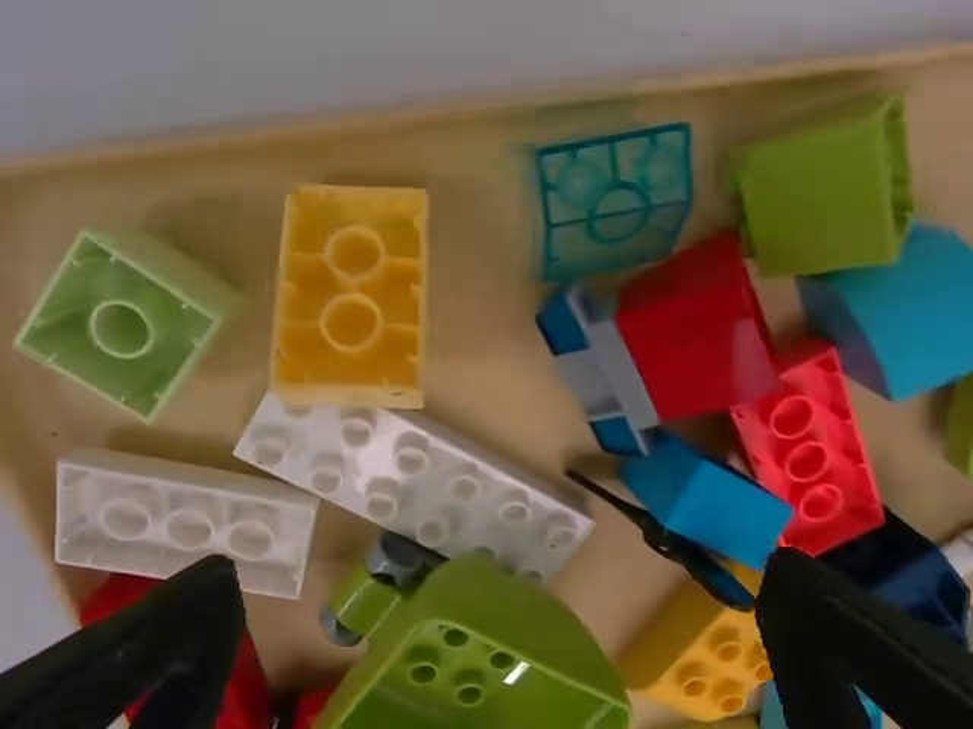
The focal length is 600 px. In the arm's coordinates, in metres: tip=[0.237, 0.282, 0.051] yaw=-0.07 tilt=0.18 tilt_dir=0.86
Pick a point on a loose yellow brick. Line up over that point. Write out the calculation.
Loose yellow brick: pixel (350, 343)
Where the gripper would land: (472, 409)
Error right in the image ≈ -0.028 m
Error up in the image ≈ 0.028 m
Image right, in the arm's axes = (cos(yaw), sin(yaw)) = (cos(-0.07), sin(-0.07)) = (0.998, -0.070)
Image up, in the arm's axes = (-sin(yaw), cos(yaw)) = (0.070, 0.998)
Move = error right · image right + error up · image up = -0.028 · (0.998, -0.070) + 0.028 · (0.070, 0.998) = (-0.026, 0.030) m
Target = tip + move = (0.237, 0.282) + (-0.026, 0.030) = (0.211, 0.312) m
Distance to move = √((-0.026)² + 0.030²) = 0.040 m
Lined up already (within 0.02 m)? 0.040 ≥ 0.02, so no
